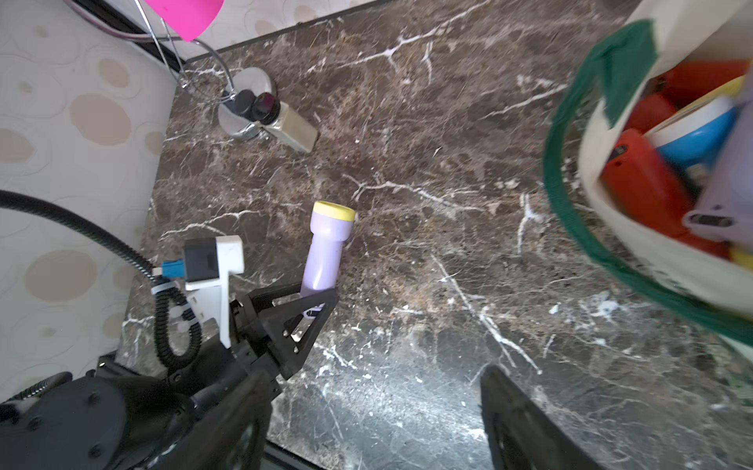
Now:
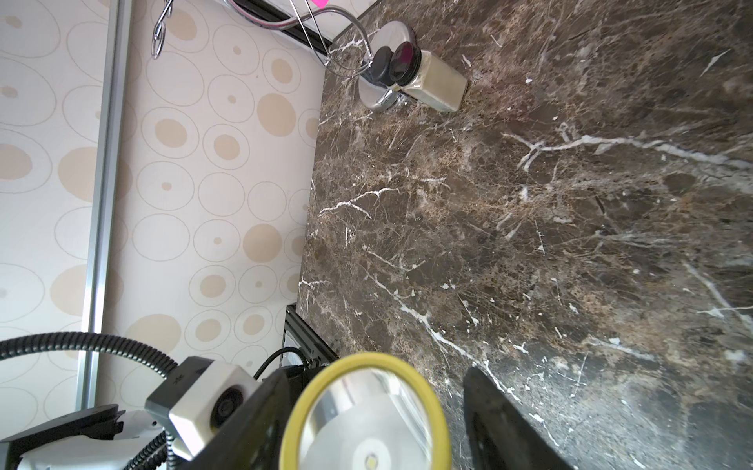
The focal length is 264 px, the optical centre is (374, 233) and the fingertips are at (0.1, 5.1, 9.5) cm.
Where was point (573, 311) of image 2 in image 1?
[385, 293]
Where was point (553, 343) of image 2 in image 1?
[375, 318]
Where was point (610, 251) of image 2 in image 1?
[401, 251]
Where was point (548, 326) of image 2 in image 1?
[372, 307]
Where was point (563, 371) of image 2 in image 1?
[381, 336]
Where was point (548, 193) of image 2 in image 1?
[370, 216]
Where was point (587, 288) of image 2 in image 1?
[392, 276]
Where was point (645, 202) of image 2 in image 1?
[415, 222]
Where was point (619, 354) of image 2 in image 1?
[407, 315]
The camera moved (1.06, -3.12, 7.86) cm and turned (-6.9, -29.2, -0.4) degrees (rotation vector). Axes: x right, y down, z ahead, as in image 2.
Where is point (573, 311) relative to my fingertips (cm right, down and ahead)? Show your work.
Same point in image 1: (385, 293)
Lens distortion: small
With the camera's turn undone = (385, 293) rotated by (6.9, 29.2, 0.4) degrees = (534, 267)
Parallax in y = 267 - 311 = -44 px
Pixels from centre = 267 - 233 = 34 px
Depth = (focal length * move down - pixels from centre * move ahead) / parallax = (264 * (-3.12) - 34 * 7.86) / (-44) = (-823.68 - 267.24) / (-44) = -1090.92 / (-44) = 24.8 cm
Right of the camera ~ 18.7 cm
Down from the camera ~ 6.8 cm
From the fingertips = (right, down, depth) - fingertips = (18.7, 6.8, 24.8) - (0.1, 5.1, 9.5) = (18.6, 1.7, 15.3) cm
Would closing now pinch that exact spot? no
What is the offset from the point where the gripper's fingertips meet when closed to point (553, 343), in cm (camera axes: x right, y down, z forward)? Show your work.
Same point in image 1: (375, 318)
Lens distortion: small
With the camera's turn undone = (375, 318) rotated by (6.9, 29.2, 0.4) degrees = (520, 293)
Parallax in y = 293 - 343 = -50 px
Pixels from centre = 293 - 233 = 60 px
Depth = (focal length * move down - pixels from centre * move ahead) / parallax = (264 * (-3.12) - 60 * 7.86) / (-50) = (-823.68 - 471.6) / (-50) = -1295.28 / (-50) = 25.9 cm
Right of the camera ~ 17.6 cm
Down from the camera ~ 10.1 cm
From the fingertips = (right, down, depth) - fingertips = (17.6, 10.1, 25.9) - (0.1, 5.1, 9.5) = (17.5, 5.0, 16.4) cm
Would closing now pinch that exact spot? no
